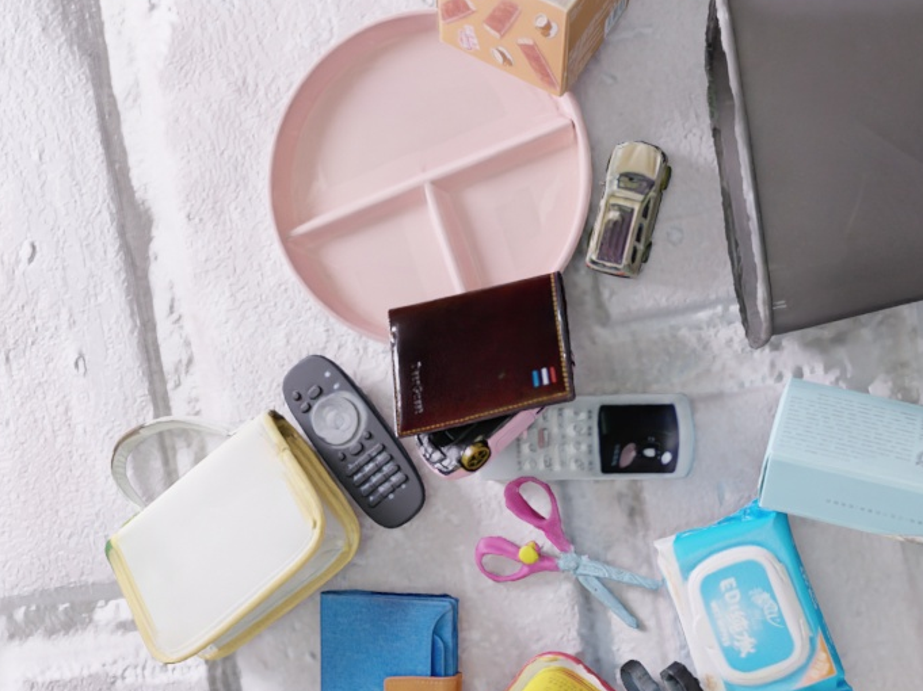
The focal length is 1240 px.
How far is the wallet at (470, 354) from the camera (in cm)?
80.5
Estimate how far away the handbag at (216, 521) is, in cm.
87.7
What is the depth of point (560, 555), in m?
0.83
